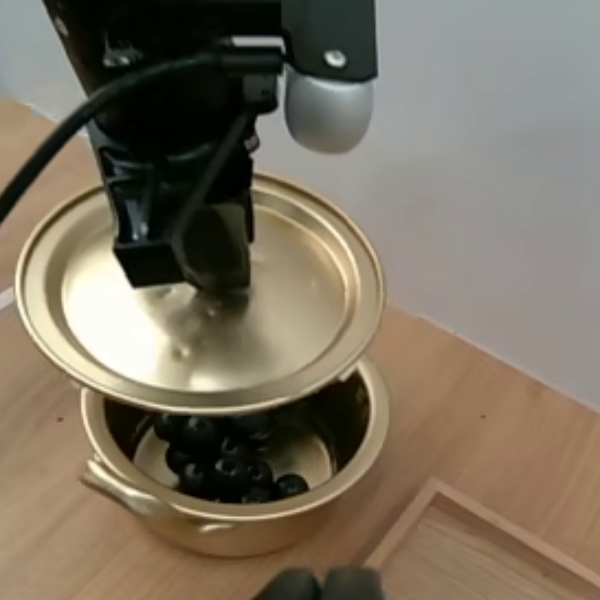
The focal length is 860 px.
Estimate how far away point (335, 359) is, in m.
0.395
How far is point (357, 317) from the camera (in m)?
0.415
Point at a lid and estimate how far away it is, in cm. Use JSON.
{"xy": [170, 350], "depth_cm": 38.3}
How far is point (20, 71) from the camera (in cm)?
72.1
